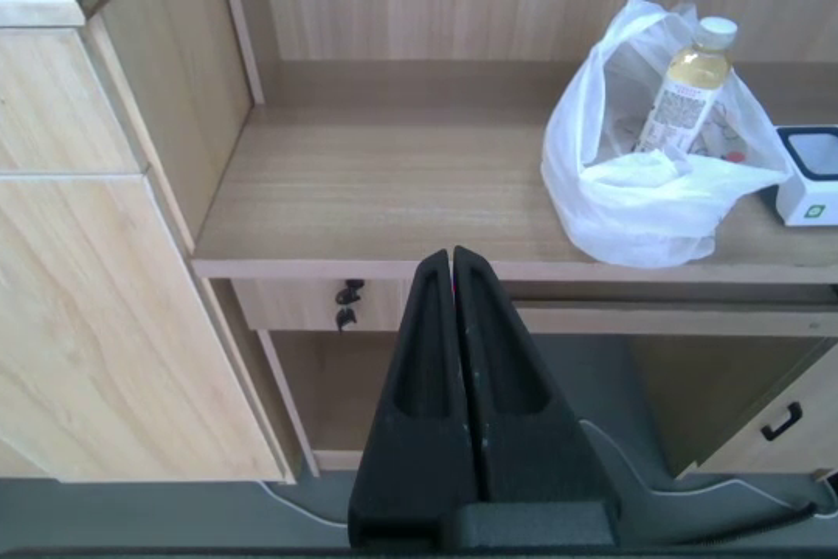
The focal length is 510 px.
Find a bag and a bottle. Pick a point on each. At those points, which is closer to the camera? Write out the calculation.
Bag: pixel (643, 202), depth: about 44.6 cm
Bottle: pixel (699, 70), depth: about 50.4 cm
Compare the depths: 44.6 < 50.4
Closer to the camera: bag
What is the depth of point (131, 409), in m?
0.710
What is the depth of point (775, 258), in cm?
51.1
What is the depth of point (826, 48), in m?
0.735
